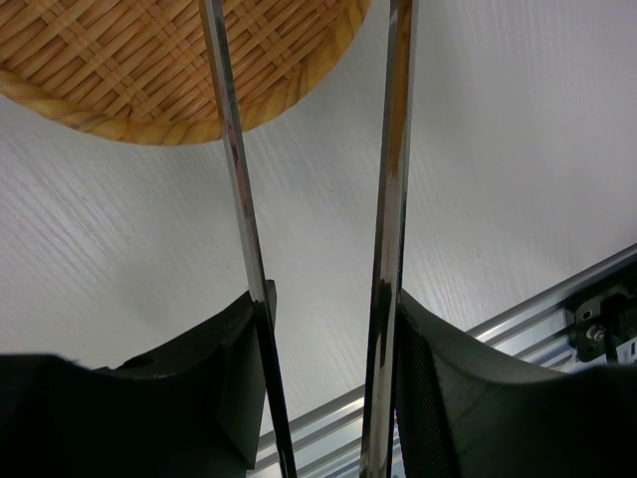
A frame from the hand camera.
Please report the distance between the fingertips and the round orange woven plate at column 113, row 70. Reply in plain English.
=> About 11.9 centimetres from the round orange woven plate at column 113, row 70.
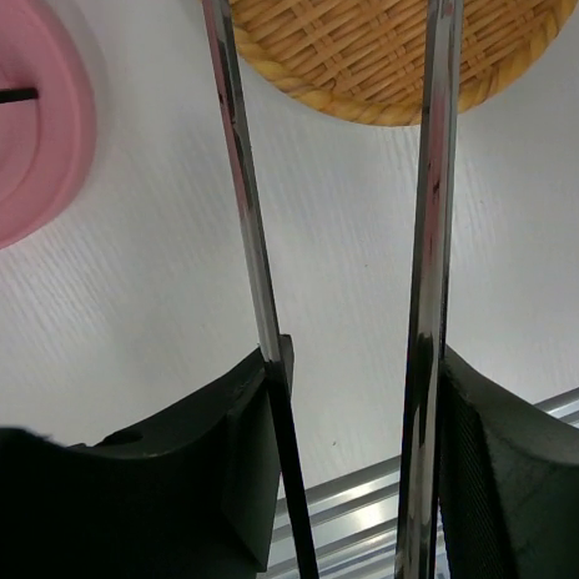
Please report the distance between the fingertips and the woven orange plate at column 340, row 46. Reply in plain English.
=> About 13.0 centimetres from the woven orange plate at column 340, row 46.
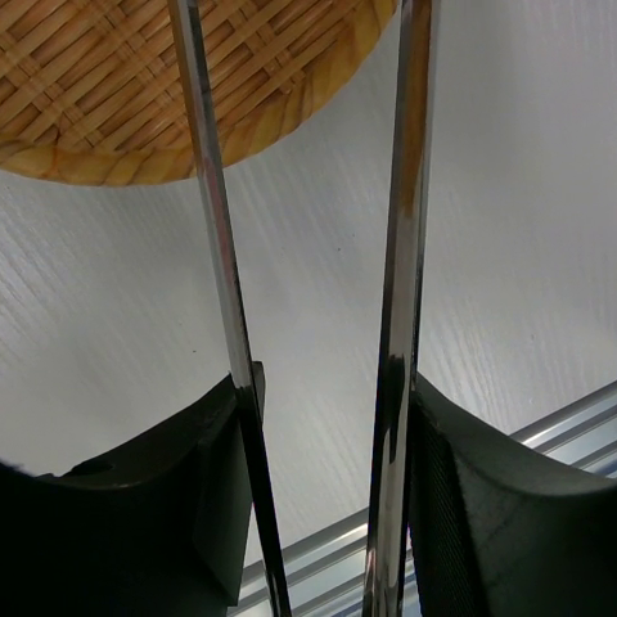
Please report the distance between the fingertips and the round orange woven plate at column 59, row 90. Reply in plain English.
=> About 10.8 centimetres from the round orange woven plate at column 59, row 90.
